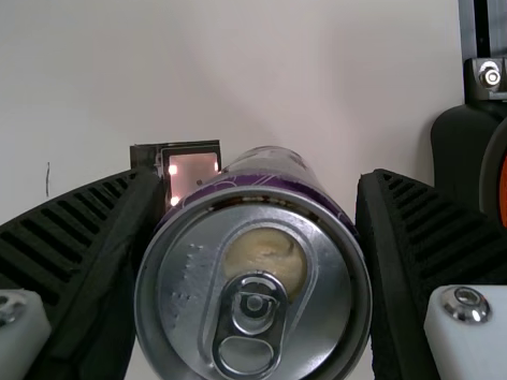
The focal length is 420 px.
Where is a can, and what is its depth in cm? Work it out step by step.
Location: (252, 289)
Opposite edges: (156, 370), (352, 223)
Span in pixels = √((352 − 156)² + (370 − 223)²) = 245 px
Actual span ≈ 5.9 cm
Depth = focal length × actual span ÷ span in pixels = 420 × 5.9 ÷ 245 = 10.1 cm
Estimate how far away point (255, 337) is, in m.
0.097
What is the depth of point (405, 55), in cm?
27.2
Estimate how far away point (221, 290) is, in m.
0.099
